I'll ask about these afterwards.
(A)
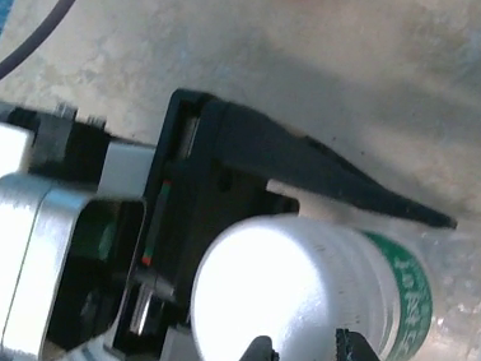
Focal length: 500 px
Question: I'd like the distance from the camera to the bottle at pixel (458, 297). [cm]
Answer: I'd say 13.9 centimetres.

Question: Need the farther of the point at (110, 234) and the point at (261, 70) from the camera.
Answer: The farther one is the point at (261, 70).

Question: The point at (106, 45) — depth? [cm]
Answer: 46.8 centimetres from the camera.

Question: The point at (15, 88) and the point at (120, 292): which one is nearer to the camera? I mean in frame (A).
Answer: The point at (120, 292).

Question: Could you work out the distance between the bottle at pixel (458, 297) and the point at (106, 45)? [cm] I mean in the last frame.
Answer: ~40.7 centimetres

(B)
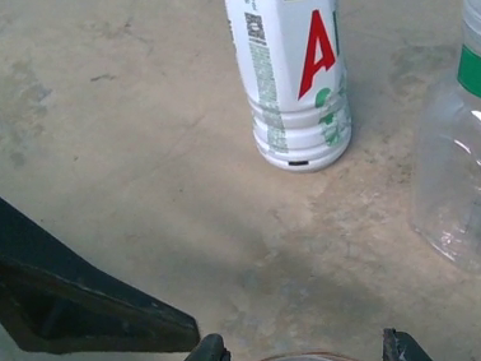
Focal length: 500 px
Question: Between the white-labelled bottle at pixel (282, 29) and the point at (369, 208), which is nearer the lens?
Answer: The white-labelled bottle at pixel (282, 29) is in front.

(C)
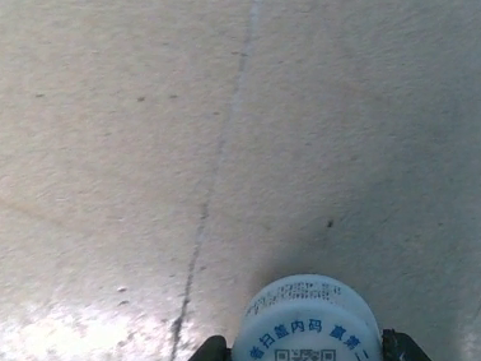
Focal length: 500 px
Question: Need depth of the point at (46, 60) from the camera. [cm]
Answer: The camera is 10.6 centimetres from the point at (46, 60).

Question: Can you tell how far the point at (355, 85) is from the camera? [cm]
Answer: 9.5 centimetres from the camera.

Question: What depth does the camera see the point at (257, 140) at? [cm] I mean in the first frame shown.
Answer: That's 16.3 centimetres.

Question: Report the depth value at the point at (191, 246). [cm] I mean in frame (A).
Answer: That's 17.1 centimetres.

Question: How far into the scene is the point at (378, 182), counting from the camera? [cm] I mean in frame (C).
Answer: That's 9.7 centimetres.

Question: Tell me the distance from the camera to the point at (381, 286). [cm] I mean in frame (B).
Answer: Estimated at 27.2 centimetres.

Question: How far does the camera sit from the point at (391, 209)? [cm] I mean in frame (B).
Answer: Around 30.3 centimetres.

